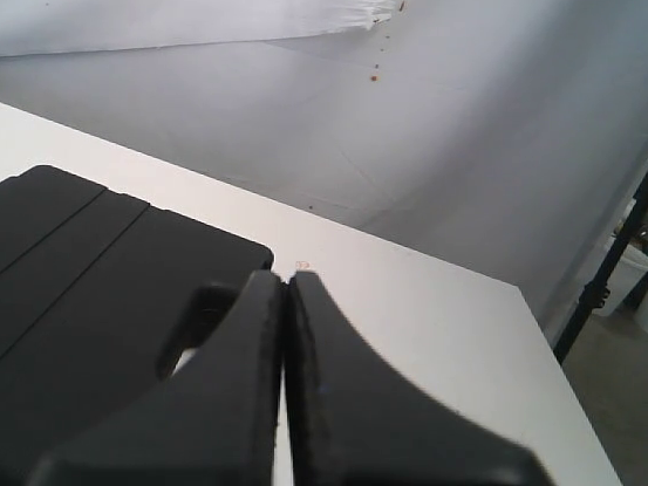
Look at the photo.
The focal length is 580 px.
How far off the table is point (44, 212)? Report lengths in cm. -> 5.9
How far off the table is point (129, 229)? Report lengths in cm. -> 6.1
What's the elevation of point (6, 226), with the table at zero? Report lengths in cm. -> 5.9
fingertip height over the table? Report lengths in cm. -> 21.3
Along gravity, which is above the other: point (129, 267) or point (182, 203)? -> point (129, 267)
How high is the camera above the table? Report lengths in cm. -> 28.7
